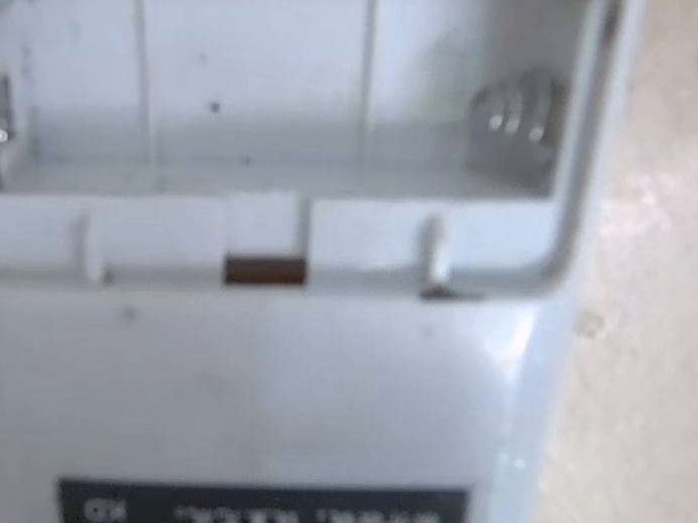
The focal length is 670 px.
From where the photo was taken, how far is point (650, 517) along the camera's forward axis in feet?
0.310

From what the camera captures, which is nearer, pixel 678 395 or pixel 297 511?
pixel 297 511

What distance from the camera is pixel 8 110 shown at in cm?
5.4

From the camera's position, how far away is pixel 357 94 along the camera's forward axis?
60 mm

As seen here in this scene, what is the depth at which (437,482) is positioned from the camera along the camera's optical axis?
0.200 feet

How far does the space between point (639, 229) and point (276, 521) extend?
1.93 inches

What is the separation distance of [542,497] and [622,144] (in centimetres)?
4.2

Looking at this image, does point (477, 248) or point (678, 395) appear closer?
point (477, 248)

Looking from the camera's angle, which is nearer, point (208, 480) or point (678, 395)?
point (208, 480)

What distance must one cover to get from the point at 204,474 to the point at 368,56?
3.6 cm

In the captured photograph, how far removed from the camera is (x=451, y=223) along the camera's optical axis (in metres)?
0.056

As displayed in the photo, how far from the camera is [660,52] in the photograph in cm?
7.3

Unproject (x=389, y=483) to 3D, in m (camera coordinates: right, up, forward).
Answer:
(0.003, -0.019, 0.060)

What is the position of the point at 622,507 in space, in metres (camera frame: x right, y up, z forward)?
(0.035, -0.030, 0.093)

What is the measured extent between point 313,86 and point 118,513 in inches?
1.55

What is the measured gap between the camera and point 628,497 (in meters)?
0.092

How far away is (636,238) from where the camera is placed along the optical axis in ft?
0.261
